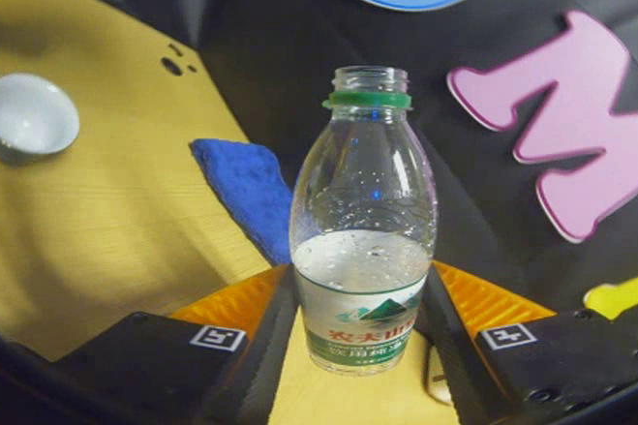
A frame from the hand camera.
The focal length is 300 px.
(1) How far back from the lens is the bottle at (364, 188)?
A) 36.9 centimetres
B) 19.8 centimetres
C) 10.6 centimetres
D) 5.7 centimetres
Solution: C
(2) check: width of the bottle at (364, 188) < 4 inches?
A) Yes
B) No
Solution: A
